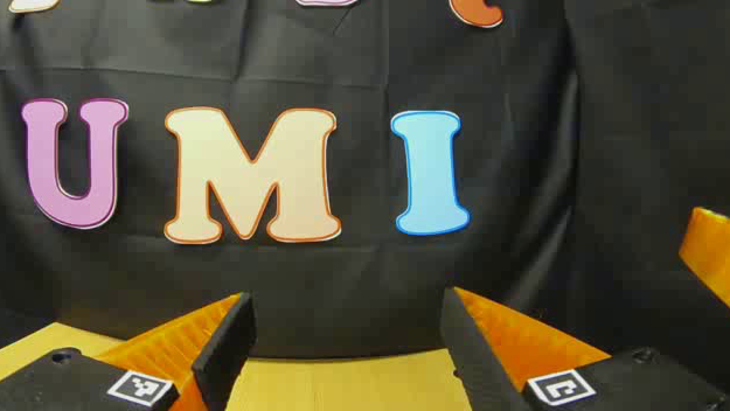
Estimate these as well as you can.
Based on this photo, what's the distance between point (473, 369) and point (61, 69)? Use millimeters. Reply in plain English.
Measured point to point, point (473, 369) and point (61, 69) are 888 millimeters apart.

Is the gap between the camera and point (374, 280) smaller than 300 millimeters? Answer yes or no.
no

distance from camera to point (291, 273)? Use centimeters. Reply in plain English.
From where the picture was taken, point (291, 273) is about 70.5 centimeters away.

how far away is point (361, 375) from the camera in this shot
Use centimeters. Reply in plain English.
Point (361, 375) lies at roughly 70.3 centimeters from the camera.

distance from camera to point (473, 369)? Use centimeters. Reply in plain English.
Looking through the camera, point (473, 369) is about 11.4 centimeters away.

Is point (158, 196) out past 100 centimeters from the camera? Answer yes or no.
no

